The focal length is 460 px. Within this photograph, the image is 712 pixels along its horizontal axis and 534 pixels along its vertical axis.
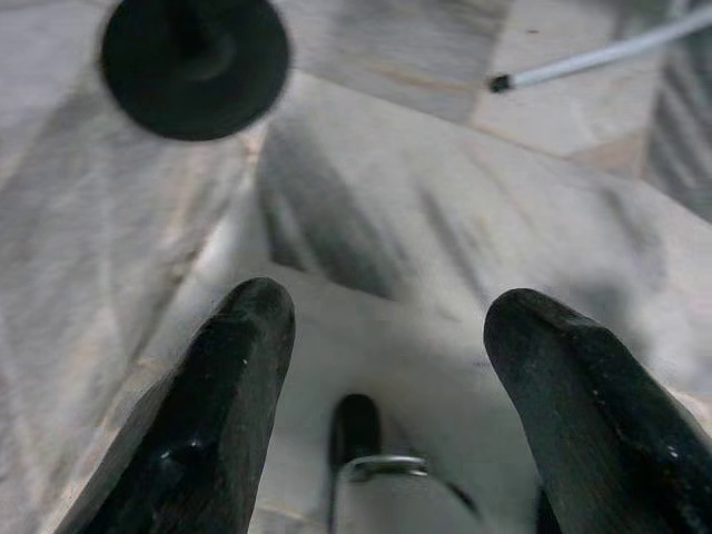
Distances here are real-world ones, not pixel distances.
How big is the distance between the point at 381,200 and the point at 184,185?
29.6 cm

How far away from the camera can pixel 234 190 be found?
2.242 ft

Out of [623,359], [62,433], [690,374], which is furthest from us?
[690,374]

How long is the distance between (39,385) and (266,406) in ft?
2.27

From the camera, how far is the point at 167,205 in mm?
670

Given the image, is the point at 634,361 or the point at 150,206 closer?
the point at 634,361

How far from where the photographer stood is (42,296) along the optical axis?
0.63 m

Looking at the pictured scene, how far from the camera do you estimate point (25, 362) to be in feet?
2.01

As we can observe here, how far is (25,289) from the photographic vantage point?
0.63m

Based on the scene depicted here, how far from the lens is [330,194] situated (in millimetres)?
695

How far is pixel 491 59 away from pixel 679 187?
383 mm

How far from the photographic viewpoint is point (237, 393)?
6.1 centimetres

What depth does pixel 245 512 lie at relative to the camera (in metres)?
0.07

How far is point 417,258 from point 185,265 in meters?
0.34

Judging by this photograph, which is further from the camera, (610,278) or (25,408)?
(610,278)

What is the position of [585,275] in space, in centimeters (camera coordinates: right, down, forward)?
(35.0, 1.7, 70.9)

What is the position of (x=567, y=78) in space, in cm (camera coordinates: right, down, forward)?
(35.6, -32.1, 78.3)

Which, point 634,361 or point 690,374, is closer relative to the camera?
point 634,361

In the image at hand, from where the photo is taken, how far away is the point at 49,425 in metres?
0.60

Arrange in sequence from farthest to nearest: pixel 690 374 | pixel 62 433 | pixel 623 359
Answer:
pixel 690 374
pixel 62 433
pixel 623 359

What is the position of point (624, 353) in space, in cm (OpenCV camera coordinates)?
(4.0, 1.3, 6.8)

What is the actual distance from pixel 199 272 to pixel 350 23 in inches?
19.06

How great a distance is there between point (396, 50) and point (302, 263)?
0.40m
